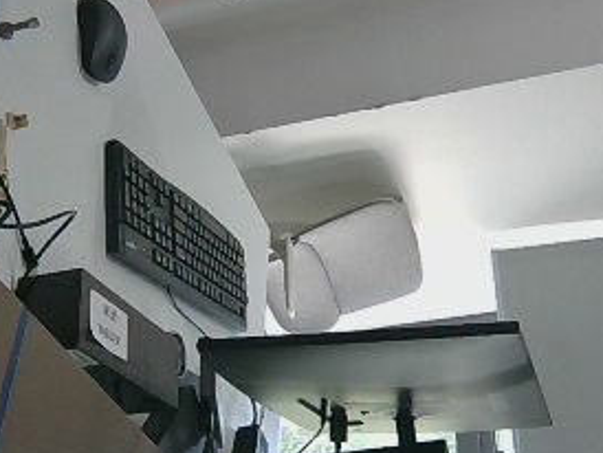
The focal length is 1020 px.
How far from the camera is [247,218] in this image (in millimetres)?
1693

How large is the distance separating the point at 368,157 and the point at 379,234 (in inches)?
7.82

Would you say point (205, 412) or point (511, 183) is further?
point (511, 183)

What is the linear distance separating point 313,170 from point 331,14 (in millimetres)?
381

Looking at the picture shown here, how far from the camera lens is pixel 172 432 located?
3.783 ft

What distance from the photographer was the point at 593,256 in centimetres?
274.4

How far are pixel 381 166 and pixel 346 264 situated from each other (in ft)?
0.928

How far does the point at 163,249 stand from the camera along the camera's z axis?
1273mm

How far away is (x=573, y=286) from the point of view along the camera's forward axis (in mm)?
2716

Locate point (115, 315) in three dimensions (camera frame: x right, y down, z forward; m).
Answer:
(-0.183, 0.088, 0.999)

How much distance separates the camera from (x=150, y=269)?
4.046 ft

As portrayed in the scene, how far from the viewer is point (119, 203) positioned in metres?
1.178

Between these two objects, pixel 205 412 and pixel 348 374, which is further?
pixel 205 412

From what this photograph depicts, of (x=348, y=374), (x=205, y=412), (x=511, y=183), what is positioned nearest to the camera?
(x=348, y=374)

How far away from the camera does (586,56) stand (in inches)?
88.70

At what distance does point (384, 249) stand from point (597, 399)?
0.649 m

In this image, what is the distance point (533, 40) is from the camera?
2313mm

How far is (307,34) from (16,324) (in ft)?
6.110

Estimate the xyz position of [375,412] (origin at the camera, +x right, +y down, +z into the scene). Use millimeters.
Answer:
(87, 221, 1207)

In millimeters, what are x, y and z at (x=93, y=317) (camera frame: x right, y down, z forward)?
(-196, 86, 956)

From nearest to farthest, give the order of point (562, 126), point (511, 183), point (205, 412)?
1. point (205, 412)
2. point (562, 126)
3. point (511, 183)

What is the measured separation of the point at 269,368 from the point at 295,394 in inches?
4.01
